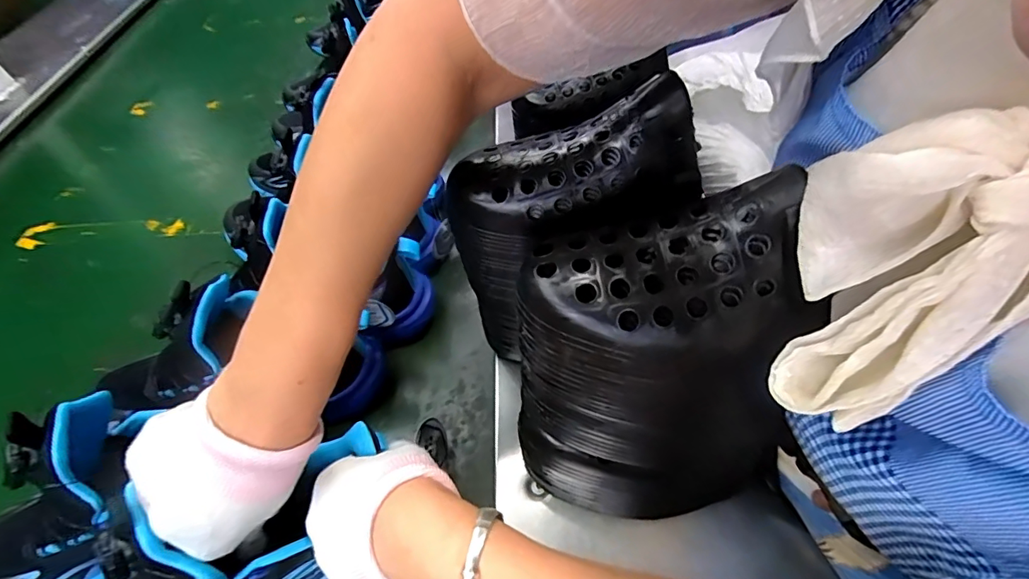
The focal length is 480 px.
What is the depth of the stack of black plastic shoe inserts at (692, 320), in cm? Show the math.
Opposite edges: (674, 210), (674, 516)
Real size ≈ 18.4 cm
Apparent size = 516 - 210 = 306 px
Distance from the camera = focal length · real size / apparent size = 480 · 18.4 / 306 = 28.9 cm
